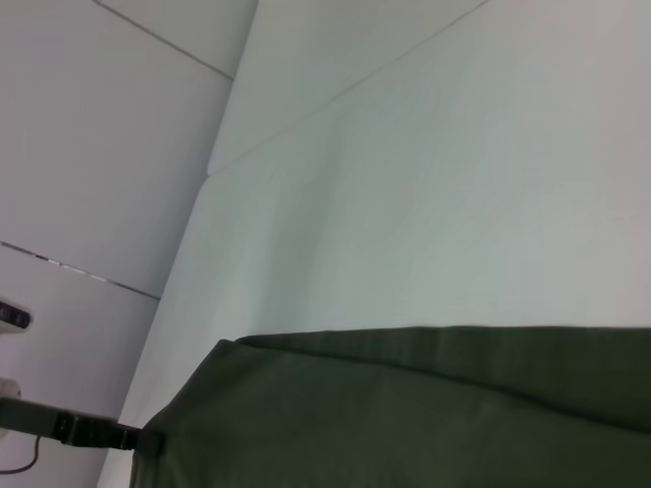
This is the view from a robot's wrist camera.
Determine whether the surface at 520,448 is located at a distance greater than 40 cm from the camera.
no
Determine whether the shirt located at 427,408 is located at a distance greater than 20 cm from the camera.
yes
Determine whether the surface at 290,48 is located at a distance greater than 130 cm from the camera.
no
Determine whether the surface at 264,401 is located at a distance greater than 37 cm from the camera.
yes
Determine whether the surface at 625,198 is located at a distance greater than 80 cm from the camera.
no
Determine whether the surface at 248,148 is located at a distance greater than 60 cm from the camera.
yes
